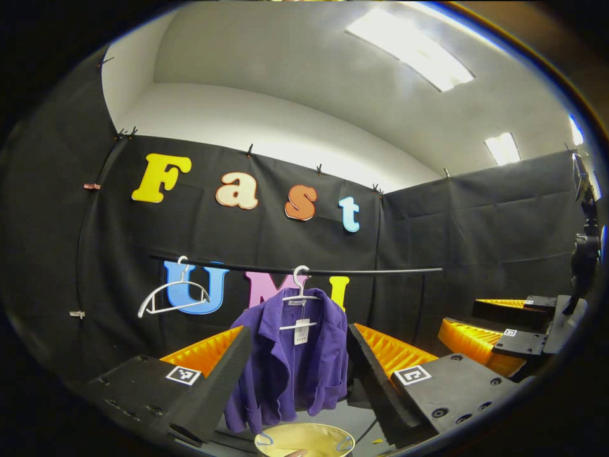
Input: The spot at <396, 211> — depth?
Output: 138.5cm
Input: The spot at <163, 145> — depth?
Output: 90.6cm
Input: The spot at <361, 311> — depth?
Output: 119.6cm
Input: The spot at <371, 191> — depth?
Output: 155.2cm
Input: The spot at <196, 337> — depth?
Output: 73.6cm
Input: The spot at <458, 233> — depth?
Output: 96.1cm
